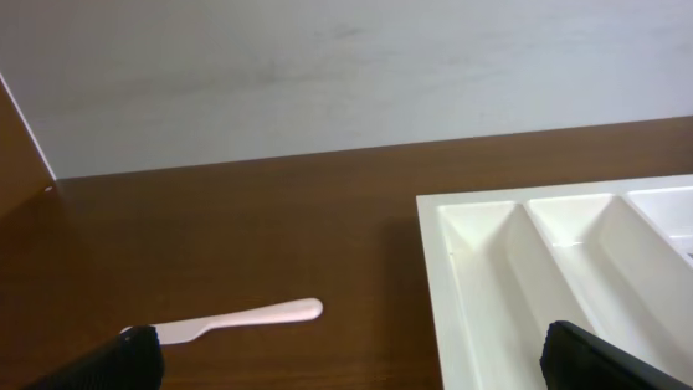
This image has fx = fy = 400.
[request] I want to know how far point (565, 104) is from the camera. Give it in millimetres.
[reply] 567mm
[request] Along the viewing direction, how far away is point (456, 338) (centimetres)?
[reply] 22.8cm
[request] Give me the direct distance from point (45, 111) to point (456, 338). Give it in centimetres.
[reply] 66.5cm
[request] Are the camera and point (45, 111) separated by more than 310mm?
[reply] Yes
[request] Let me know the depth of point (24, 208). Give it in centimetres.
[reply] 57.8cm
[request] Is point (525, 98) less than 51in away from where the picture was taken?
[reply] Yes
